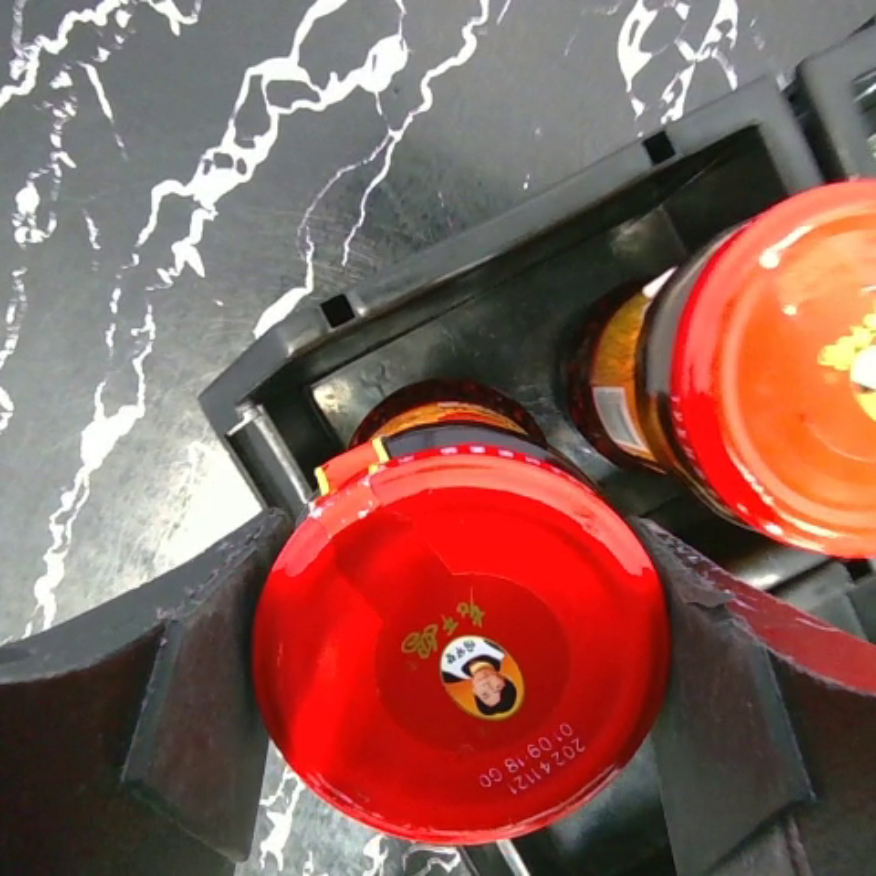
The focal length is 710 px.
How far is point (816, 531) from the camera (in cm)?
11.8
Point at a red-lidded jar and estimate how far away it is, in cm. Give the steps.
Position in the image: (460, 648)
Opposite edges: (300, 772), (599, 496)
Apparent span = √((599 - 300)² + (772 - 496)²) = 407 px
Real span ≈ 6.2 cm
Distance = focal length × real span / apparent span = 710 × 6.2 / 407 = 10.8 cm
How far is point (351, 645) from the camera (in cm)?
10.5
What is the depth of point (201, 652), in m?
0.092
